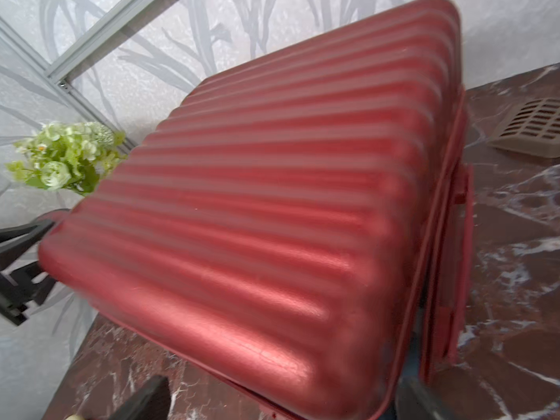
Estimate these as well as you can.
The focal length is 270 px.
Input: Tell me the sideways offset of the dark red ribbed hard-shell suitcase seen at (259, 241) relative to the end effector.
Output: It's 1.4 centimetres to the left.
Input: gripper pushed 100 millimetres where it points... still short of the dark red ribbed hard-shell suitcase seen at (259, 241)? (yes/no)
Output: no
